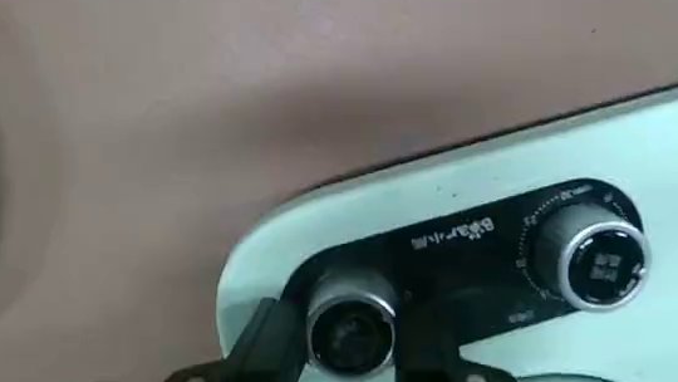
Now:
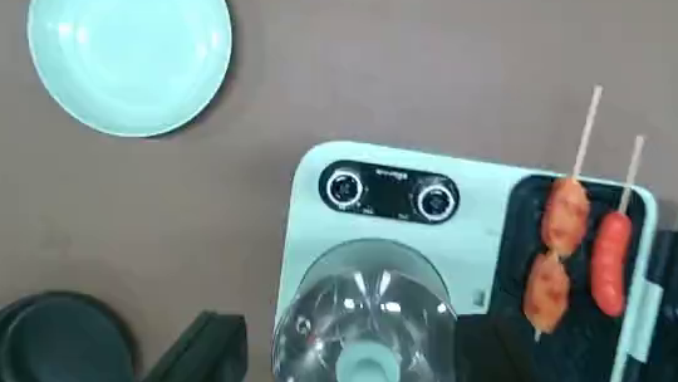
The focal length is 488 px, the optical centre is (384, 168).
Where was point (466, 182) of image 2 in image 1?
[645, 174]
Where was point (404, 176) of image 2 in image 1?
[486, 225]
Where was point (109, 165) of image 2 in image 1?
out of view
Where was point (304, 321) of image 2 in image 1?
out of view
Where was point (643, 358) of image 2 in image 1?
out of view
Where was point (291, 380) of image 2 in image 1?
out of view
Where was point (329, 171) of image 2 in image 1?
[301, 297]
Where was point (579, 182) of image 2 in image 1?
out of view
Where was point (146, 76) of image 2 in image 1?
out of view
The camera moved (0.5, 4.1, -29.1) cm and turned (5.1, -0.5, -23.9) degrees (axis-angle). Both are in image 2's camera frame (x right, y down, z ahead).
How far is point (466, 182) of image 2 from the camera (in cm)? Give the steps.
In image 1: (645, 174)
Lens distortion: small
Corrected for the turn = (645, 174) rotated by (-5.1, 0.5, 23.9) degrees = (620, 325)
Shift in x = 620 − 466 = 154 px
Pixels from centre = 620 − 384 = 236 px
Depth = (focal length × move right − pixels from centre × move ahead) ÷ shift = (488 × 0.5 − 236 × (-29.1)) ÷ 154 = (244 − (-6867.6)) ÷ 154 = 7111.6 ÷ 154 = 46.2 cm
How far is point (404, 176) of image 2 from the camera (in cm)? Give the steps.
In image 1: (486, 225)
Lens distortion: small
Corrected for the turn = (486, 225) rotated by (-5.1, 0.5, 23.9) degrees = (451, 307)
Shift in y = 307 − 176 = 131 px
Pixels from centre = 307 − 168 = 139 px
Depth = (focal length × move down − pixels from centre × move ahead) ÷ shift = (488 × 4.1 − 139 × (-29.1)) ÷ 131 = (2000.8 − (-4044.9)) ÷ 131 = 6045.7 ÷ 131 = 46.2 cm
